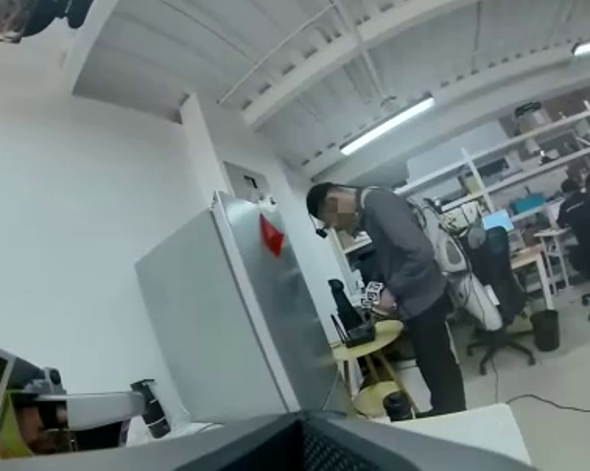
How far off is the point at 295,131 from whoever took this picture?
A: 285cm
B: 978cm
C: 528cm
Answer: A
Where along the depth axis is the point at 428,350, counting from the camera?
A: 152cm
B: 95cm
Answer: B
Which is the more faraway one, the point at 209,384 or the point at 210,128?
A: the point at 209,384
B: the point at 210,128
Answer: B
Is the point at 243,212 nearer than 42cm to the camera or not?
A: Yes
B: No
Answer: B
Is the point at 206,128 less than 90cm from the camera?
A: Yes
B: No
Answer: B
